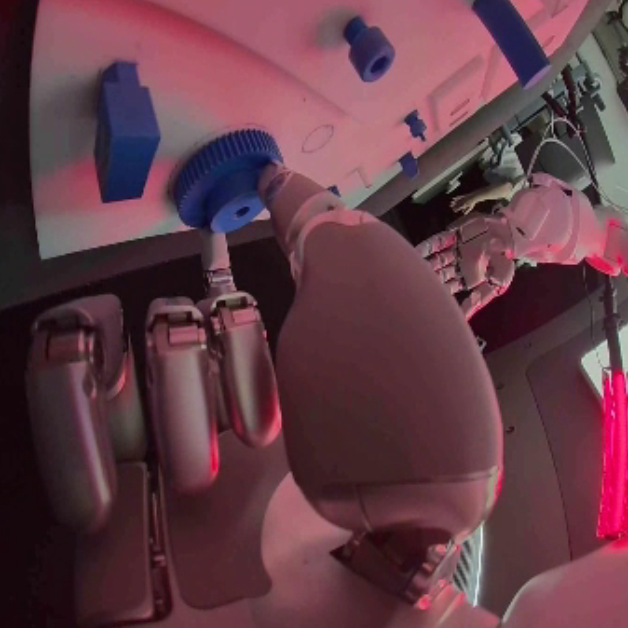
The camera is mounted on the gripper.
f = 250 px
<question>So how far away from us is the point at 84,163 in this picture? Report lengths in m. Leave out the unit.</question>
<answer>0.057</answer>
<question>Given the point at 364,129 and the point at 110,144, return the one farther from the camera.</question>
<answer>point at 364,129</answer>
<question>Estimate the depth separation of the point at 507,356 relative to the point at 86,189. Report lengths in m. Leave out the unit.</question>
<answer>2.268</answer>
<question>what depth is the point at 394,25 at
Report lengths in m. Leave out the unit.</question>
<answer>0.070</answer>
